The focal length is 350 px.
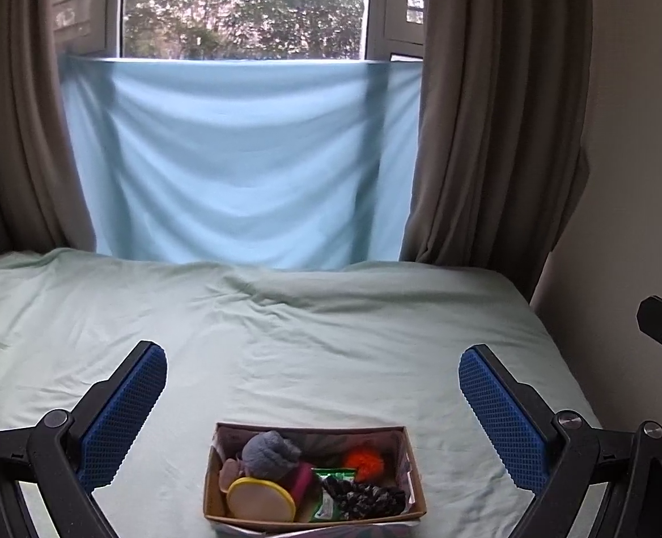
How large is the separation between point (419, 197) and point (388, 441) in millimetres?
681

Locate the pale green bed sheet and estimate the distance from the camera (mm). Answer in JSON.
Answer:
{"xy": [257, 342], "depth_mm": 794}

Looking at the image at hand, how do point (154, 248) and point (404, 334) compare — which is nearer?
point (404, 334)

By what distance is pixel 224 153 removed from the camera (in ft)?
3.450

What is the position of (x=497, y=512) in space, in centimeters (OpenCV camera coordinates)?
(30.2, 43.9, 46.2)

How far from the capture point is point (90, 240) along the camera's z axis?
3.595 feet

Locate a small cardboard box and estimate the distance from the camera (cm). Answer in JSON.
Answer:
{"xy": [413, 474], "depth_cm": 46.5}

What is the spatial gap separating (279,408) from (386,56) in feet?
3.344

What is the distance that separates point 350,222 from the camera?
1228 millimetres

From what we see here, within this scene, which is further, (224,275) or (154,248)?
(154,248)

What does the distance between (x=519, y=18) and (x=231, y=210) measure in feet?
3.669

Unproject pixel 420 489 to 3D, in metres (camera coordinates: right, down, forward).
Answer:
(0.137, 0.333, 0.440)

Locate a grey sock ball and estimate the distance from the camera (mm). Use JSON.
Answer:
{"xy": [269, 454], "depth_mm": 453}

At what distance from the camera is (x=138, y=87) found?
0.897 m

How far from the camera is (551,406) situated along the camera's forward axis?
2.129 ft

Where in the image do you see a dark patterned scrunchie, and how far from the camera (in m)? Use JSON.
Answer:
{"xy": [364, 498], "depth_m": 0.440}

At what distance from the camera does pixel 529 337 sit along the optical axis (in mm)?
839

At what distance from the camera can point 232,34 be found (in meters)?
0.883

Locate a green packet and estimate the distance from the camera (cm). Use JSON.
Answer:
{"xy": [336, 477], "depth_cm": 48.9}

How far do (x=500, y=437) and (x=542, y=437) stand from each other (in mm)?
21

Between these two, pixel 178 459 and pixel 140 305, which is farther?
pixel 140 305

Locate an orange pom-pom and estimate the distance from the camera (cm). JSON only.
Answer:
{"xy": [364, 463], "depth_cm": 50.9}

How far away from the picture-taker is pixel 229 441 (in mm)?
522
